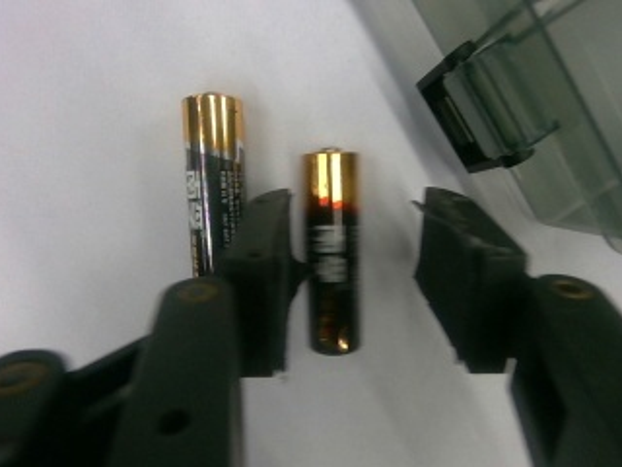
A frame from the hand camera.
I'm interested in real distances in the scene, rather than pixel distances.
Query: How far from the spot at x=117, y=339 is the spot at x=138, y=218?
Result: 3.3 cm
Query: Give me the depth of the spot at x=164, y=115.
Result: 10.8 cm
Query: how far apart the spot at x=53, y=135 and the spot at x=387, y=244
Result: 9.0 cm
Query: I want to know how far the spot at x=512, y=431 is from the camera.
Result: 11.8 cm
